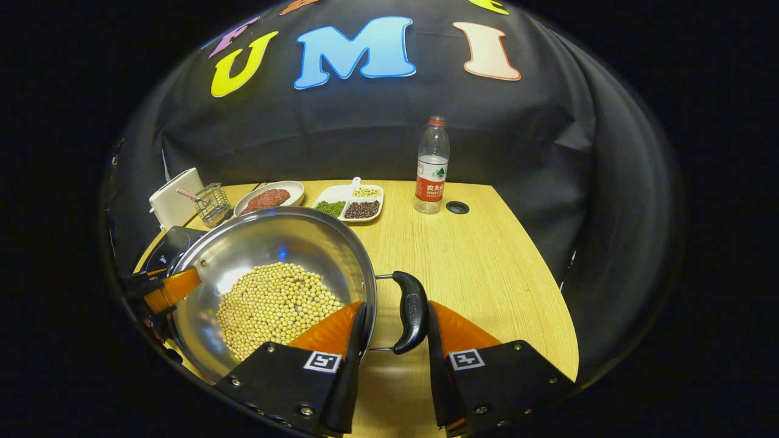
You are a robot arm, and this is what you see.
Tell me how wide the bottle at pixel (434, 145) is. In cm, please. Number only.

5.8

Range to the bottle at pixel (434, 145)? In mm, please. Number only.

332

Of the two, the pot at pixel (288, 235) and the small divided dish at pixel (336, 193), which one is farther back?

small divided dish

